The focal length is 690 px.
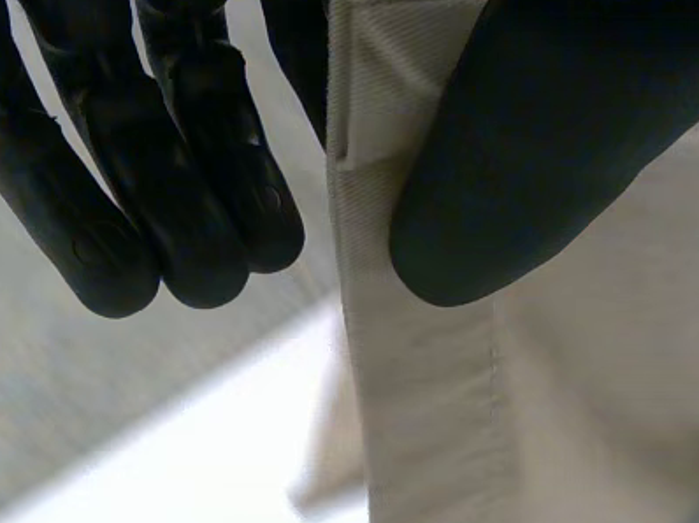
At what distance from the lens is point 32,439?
516 mm

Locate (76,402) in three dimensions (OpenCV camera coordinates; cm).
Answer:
(-22.1, 11.4, 53.1)

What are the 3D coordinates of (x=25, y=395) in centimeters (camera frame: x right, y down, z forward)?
(-25.4, 10.5, 51.2)

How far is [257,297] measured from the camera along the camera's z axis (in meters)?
0.596

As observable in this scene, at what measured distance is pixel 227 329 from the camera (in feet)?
1.921

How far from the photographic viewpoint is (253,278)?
1.954ft

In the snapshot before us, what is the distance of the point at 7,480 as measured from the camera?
50.8 centimetres

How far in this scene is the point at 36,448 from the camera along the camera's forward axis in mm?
518

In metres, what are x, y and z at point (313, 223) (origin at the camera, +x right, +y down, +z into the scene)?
(-0.033, -0.033, 0.618)

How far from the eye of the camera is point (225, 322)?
584 mm

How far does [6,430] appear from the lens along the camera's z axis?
50.7 cm

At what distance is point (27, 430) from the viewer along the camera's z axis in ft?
1.685
